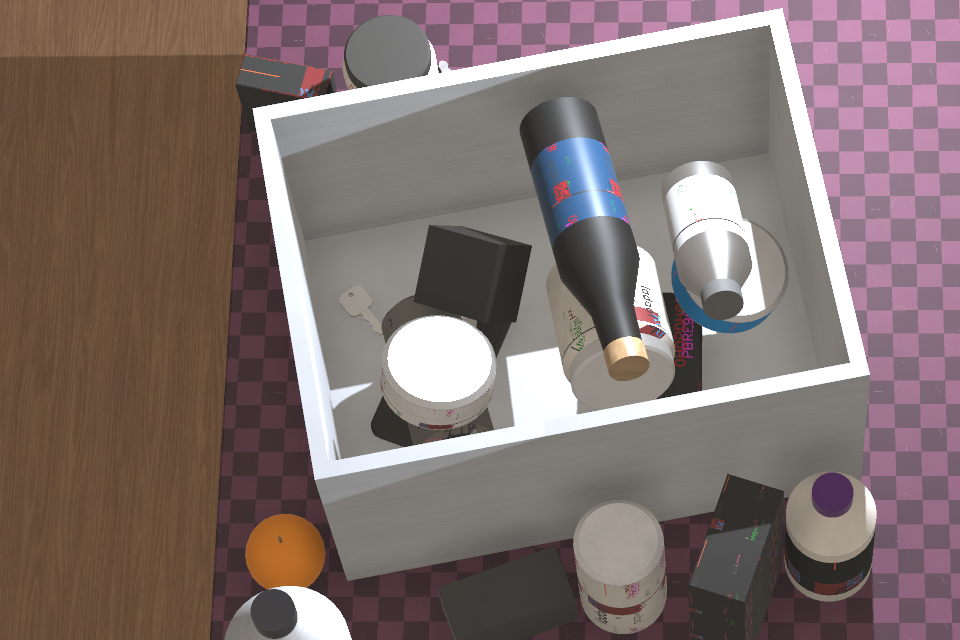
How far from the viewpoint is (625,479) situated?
2572 millimetres

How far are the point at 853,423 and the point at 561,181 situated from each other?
0.277 m

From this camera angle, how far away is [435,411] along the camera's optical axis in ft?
8.385

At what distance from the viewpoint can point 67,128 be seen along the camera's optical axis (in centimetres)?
362.0

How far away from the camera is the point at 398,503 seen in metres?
2.535

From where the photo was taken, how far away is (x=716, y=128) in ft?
8.938

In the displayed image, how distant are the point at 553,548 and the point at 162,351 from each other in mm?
988

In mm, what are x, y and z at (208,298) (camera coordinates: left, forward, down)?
(275, 3533, -22)

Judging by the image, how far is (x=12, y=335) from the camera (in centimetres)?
353.2

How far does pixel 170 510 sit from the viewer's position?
11.301ft

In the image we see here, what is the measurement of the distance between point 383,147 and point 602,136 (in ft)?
0.580

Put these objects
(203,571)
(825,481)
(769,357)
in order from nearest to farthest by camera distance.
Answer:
(825,481), (769,357), (203,571)

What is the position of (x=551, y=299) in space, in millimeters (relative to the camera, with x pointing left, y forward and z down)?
(-53, 2598, -15)

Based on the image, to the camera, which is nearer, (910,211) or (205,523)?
(910,211)

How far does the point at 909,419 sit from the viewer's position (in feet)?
8.813

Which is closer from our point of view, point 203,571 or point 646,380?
point 646,380

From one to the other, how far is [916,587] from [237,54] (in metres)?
1.260
